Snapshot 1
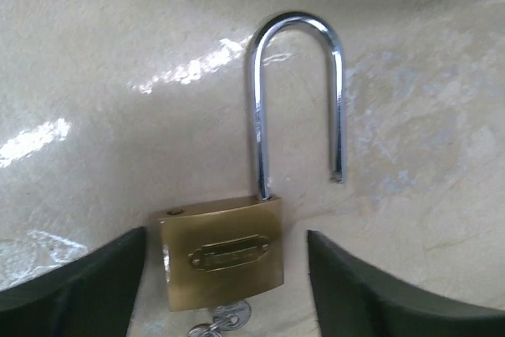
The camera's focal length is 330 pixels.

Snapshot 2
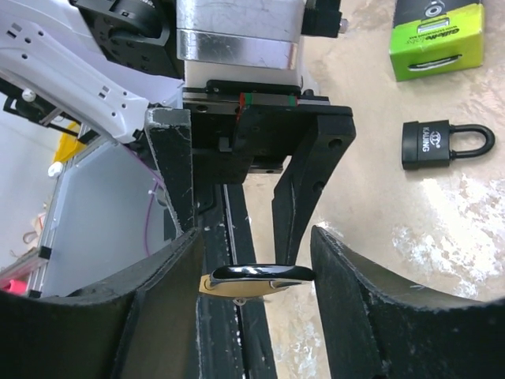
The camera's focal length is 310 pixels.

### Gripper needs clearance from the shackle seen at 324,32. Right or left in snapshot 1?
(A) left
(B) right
(A)

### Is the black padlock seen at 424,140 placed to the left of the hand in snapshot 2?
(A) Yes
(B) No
(B)

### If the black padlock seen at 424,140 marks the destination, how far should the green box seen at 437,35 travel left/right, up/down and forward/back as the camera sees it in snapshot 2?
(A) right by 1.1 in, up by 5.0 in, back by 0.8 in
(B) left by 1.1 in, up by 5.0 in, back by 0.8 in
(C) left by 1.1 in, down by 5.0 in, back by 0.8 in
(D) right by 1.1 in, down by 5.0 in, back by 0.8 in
(C)

